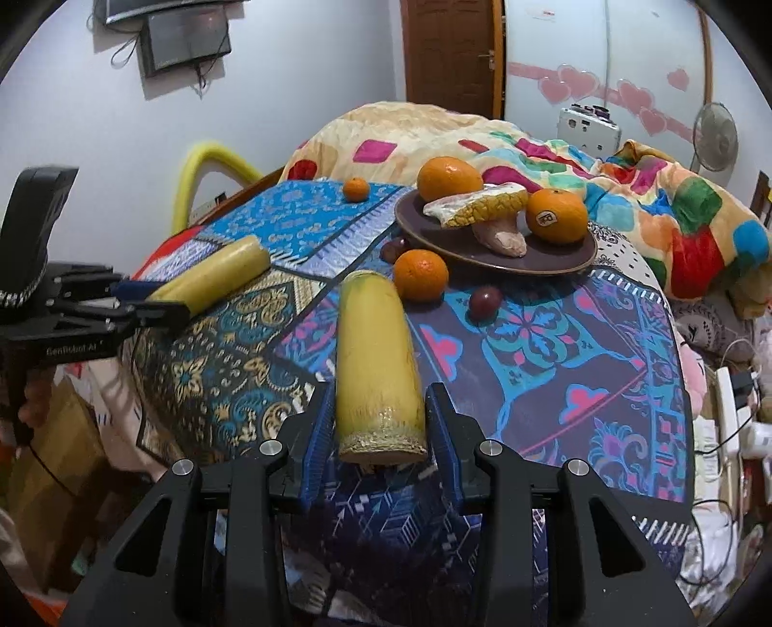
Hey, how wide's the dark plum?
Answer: 2.0 centimetres
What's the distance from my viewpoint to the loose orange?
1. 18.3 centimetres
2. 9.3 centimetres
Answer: 1
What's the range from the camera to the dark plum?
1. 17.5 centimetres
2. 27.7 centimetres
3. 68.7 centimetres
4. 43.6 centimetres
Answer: 1
